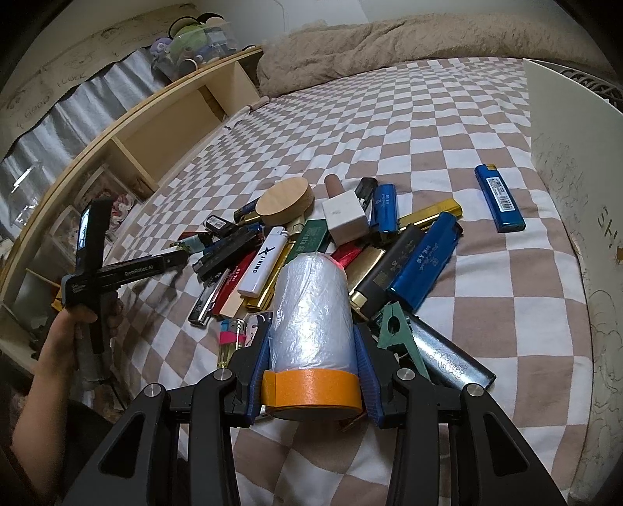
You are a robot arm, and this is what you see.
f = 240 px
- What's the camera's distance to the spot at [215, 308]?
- Estimated at 20.3 cm.
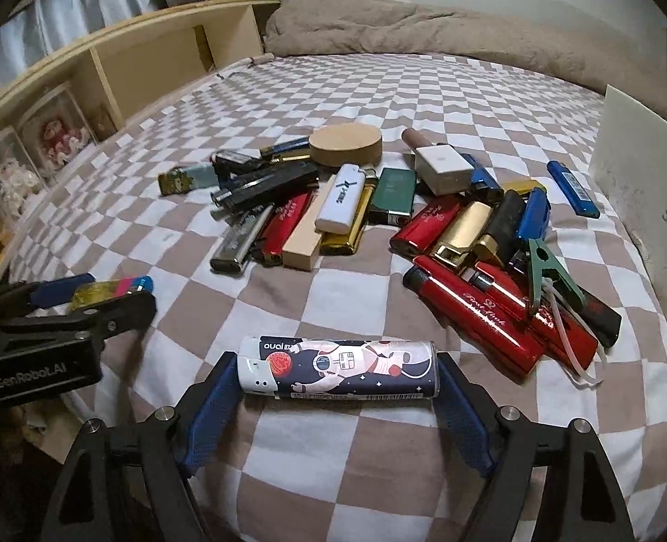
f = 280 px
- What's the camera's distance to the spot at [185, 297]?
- Estimated at 15.0 cm.
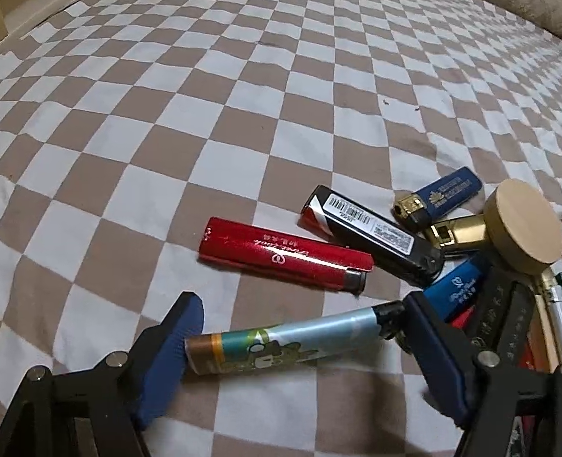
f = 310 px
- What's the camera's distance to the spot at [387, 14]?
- Estimated at 36.7 cm.
